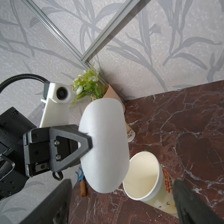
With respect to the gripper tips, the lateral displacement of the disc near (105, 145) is 2 cm to the left.
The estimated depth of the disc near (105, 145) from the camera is 17 cm.
